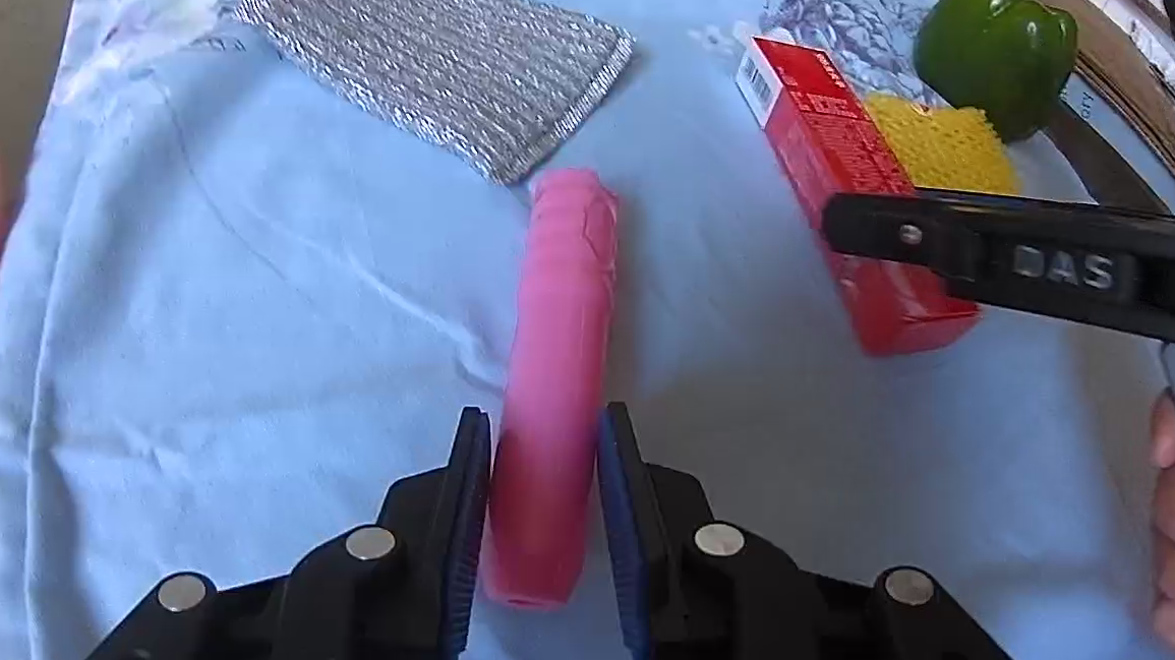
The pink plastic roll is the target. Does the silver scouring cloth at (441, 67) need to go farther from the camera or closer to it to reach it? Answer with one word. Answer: closer
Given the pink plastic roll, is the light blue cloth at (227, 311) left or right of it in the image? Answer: left
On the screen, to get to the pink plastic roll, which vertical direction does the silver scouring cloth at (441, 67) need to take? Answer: down
